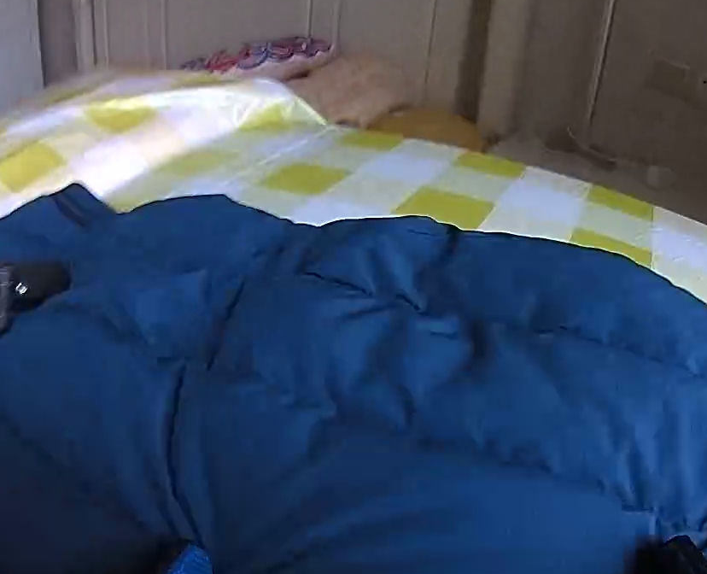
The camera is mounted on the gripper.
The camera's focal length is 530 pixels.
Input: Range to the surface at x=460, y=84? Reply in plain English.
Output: The estimated depth of the surface at x=460, y=84 from the camera is 1.16m.
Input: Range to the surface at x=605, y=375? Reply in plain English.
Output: The estimated depth of the surface at x=605, y=375 from the camera is 0.13m.
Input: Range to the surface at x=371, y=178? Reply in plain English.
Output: The estimated depth of the surface at x=371, y=178 from the camera is 0.43m.
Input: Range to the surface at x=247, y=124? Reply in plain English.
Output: The estimated depth of the surface at x=247, y=124 from the camera is 0.57m.
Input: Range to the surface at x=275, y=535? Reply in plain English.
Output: The estimated depth of the surface at x=275, y=535 from the camera is 0.11m.
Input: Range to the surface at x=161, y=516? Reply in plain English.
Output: The estimated depth of the surface at x=161, y=516 from the camera is 0.12m.
